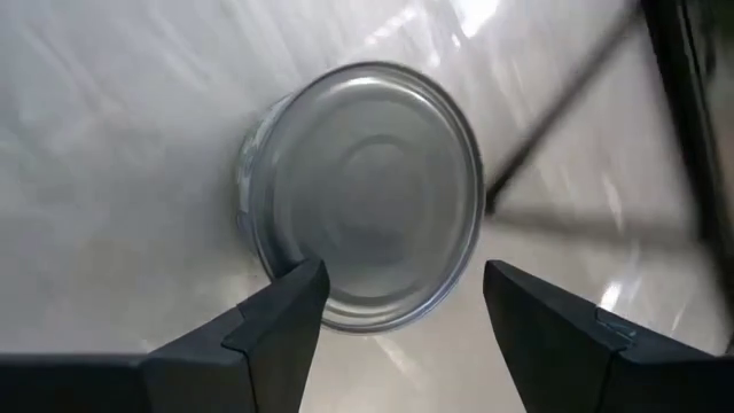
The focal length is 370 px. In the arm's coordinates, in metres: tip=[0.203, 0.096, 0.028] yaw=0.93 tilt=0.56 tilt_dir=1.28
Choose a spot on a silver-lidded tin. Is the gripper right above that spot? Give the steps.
Silver-lidded tin: pixel (367, 212)
Going straight down, the gripper lands at: (391, 269)
Offset right in the image ≈ -0.007 m
Offset up in the image ≈ 0.018 m
Image right, in the arm's axes = (cos(yaw), sin(yaw)) = (cos(0.93), sin(0.93)) = (0.598, 0.802)
Image up, in the arm's axes = (-sin(yaw), cos(yaw)) = (-0.802, 0.598)
Move = offset right × image right + offset up × image up = -0.007 × (0.598, 0.802) + 0.018 × (-0.802, 0.598) = (-0.019, 0.005) m
Target = tip + move = (0.203, 0.096) + (-0.019, 0.005) = (0.184, 0.101) m
Length of the move = √((-0.019)² + 0.005²) = 0.01965 m
Lined up (within 0.02 m)? 0.01965 < 0.02, so yes
